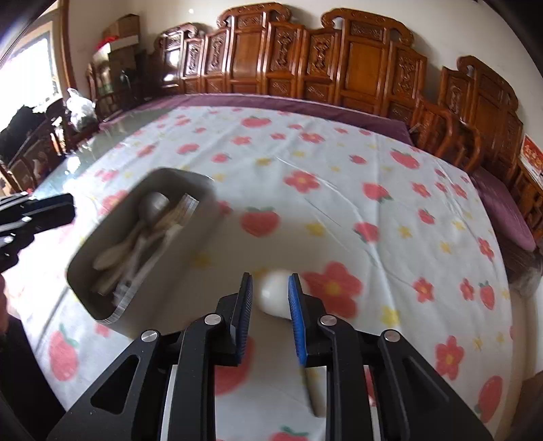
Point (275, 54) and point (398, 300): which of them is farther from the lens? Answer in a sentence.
Of the two, point (275, 54) and point (398, 300), the farther is point (275, 54).

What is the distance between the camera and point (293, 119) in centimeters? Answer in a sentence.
Point (293, 119) lies at roughly 49.9 centimetres from the camera.

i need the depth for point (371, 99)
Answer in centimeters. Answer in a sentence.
The z-distance from the camera to point (371, 99) is 86.0 centimetres.

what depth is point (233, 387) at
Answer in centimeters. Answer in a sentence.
Point (233, 387) lies at roughly 14.3 centimetres from the camera.

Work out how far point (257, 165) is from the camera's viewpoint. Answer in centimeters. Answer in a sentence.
Point (257, 165) is at a depth of 35.0 centimetres.

